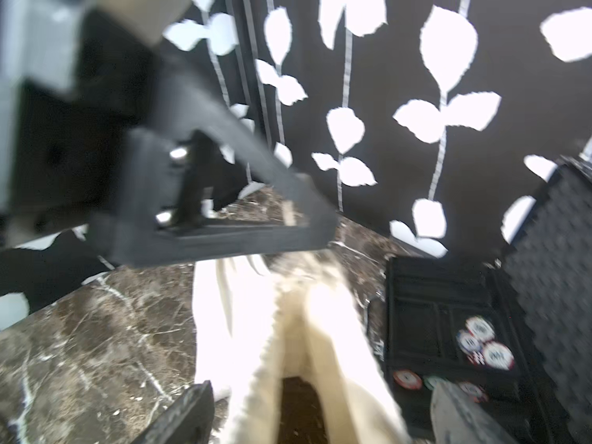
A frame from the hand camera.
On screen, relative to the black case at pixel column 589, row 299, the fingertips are lower.
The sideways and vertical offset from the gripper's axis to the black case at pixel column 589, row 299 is 32.0 centimetres right and 10.8 centimetres down.
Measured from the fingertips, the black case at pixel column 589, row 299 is 38.9 centimetres away.
